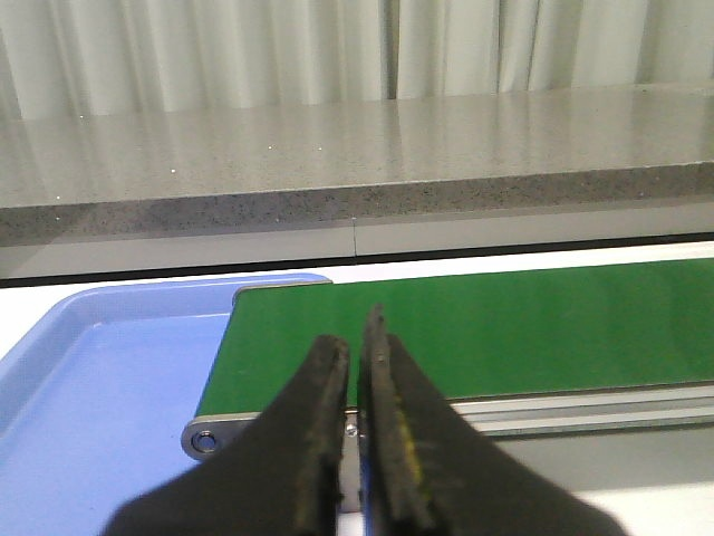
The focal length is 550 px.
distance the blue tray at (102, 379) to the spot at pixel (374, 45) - 872 millimetres
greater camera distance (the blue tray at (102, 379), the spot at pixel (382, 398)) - the blue tray at (102, 379)
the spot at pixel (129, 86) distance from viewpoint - 1145 millimetres
